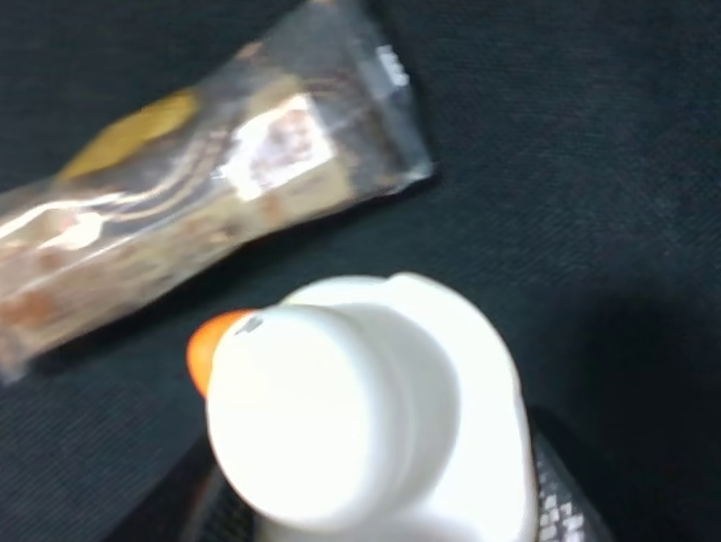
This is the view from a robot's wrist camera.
Give me the depth of pixel x=133, y=173. Measure in centimeters. Just the number. 19.9
What's the depth to the duck at pixel x=371, y=431, in centimeters? Just the number. 8.4
